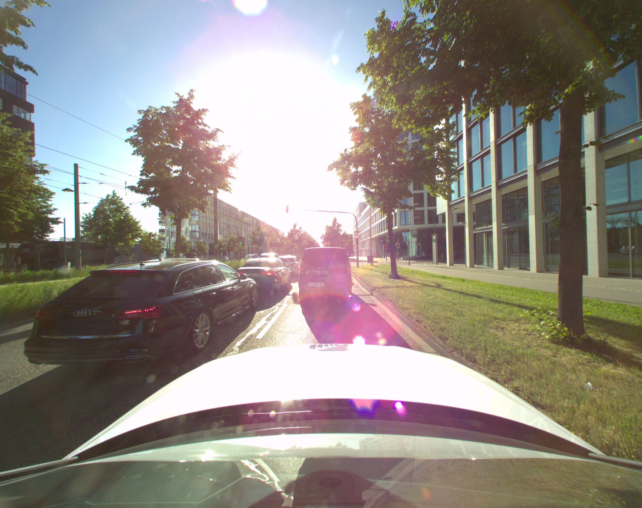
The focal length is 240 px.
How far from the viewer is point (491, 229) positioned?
24.0 metres

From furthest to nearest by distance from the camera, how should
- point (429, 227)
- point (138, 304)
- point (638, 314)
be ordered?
point (429, 227) > point (638, 314) > point (138, 304)

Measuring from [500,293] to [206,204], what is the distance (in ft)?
54.4

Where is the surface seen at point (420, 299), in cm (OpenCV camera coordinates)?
(281, 137, 712)

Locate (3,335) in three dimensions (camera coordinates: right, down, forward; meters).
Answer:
(-6.39, 1.61, 4.77)

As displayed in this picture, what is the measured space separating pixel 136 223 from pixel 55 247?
1606 cm

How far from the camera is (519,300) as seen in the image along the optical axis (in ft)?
23.0

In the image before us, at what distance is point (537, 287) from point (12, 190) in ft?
93.4

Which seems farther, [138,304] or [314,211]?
[314,211]

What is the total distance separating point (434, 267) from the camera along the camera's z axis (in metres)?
25.6

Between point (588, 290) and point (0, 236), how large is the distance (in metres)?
42.9

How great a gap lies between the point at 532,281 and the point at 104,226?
149ft

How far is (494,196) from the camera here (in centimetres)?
2075

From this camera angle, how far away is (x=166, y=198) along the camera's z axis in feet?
39.1

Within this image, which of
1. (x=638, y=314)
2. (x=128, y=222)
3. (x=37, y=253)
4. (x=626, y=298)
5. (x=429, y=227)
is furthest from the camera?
(x=429, y=227)

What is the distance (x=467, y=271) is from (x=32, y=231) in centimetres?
4050

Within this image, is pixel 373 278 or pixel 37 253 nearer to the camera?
pixel 373 278

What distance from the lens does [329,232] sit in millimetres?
69623

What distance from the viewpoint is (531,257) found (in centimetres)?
1703

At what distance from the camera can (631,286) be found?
950cm

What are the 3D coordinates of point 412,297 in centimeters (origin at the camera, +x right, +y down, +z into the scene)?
(266, 136, 735)

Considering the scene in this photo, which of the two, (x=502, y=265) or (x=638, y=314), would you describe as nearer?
(x=638, y=314)

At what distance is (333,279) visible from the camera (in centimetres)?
758
